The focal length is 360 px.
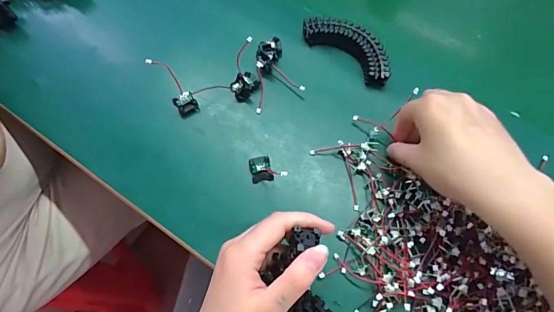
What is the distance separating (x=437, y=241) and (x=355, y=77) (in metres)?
0.19

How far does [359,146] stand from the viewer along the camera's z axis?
1.195 feet

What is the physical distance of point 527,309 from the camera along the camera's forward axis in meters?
0.28

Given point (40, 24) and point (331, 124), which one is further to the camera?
point (40, 24)

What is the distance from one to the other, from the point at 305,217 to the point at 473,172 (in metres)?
0.12

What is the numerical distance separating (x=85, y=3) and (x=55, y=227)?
0.29m

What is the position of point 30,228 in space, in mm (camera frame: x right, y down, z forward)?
(-323, 95, 478)

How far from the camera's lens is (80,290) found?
848mm

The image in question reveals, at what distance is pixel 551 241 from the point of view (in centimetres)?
22.6

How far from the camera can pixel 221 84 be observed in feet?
1.29

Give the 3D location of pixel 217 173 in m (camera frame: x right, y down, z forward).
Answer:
(-0.060, 0.018, 0.365)

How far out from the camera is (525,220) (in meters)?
0.23

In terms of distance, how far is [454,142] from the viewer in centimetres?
26.0

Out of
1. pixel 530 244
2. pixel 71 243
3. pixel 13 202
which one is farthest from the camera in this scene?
pixel 71 243

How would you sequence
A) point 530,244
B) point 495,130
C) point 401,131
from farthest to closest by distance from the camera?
1. point 401,131
2. point 495,130
3. point 530,244

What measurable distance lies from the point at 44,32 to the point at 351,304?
45.8 centimetres

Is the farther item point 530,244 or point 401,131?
point 401,131

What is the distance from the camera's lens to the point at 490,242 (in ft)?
0.99

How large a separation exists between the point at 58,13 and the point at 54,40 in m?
0.04

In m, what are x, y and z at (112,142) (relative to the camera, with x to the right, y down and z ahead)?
(-0.173, -0.014, 0.383)

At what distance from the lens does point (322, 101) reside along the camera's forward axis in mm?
396

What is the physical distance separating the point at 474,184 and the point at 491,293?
0.353ft

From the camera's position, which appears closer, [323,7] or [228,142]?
[228,142]
